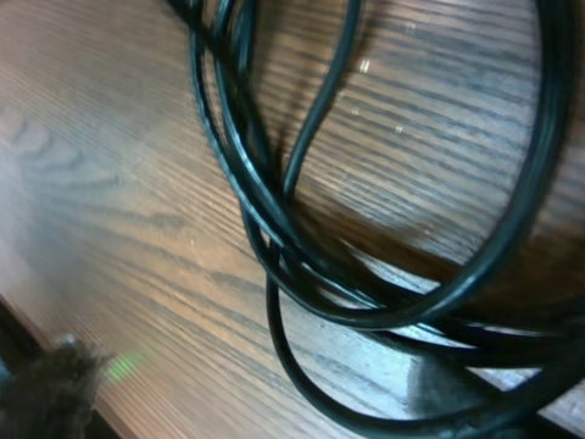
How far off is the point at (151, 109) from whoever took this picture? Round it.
0.16 m.
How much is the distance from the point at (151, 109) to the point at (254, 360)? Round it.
0.12 m.
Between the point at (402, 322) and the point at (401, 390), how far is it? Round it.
0.04 m.
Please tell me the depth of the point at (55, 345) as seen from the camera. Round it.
0.30 m.
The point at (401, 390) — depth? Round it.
0.13 m.
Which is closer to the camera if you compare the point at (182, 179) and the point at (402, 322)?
The point at (402, 322).
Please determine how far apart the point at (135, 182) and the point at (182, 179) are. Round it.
0.03 m.
